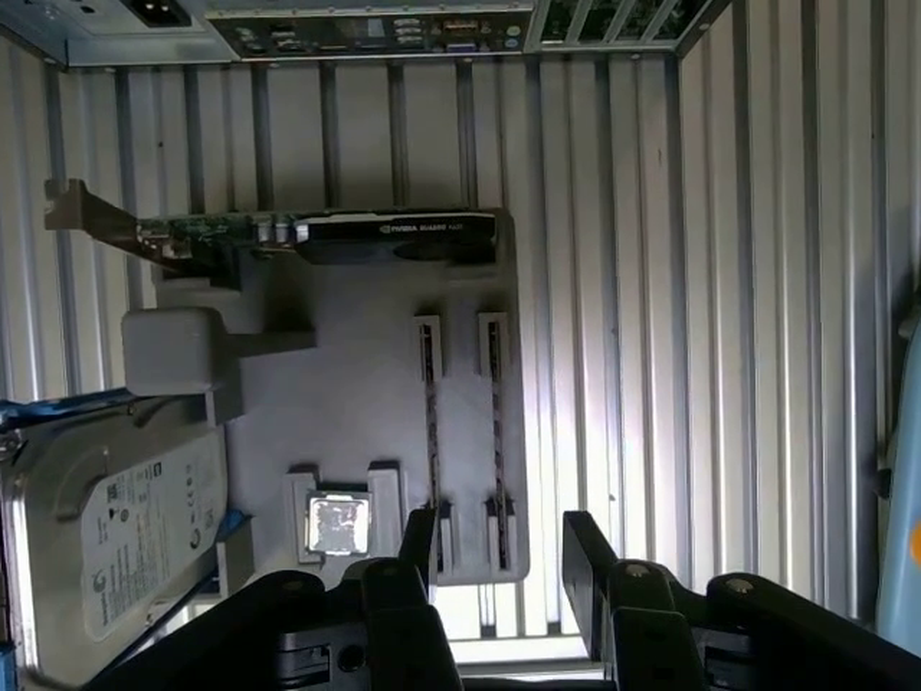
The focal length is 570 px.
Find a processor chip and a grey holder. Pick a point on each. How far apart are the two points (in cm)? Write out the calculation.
Processor chip: at (337, 521), depth ~ 31.8 cm
Grey holder: at (359, 375), depth ~ 32.4 cm
Offset in the image plane ~ 8.3 cm
Depth offset = 32.4 - 31.8 = 0.6 cm
Straight-line distance = sqrt(offset in the image plane**2 + depth offset**2) = sqrt(8.3**2 + 0.6**2) = 8.3 cm
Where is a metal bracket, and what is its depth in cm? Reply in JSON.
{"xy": [95, 216], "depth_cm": 21.1}
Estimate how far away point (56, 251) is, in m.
0.32
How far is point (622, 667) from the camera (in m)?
0.08
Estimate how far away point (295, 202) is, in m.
0.32
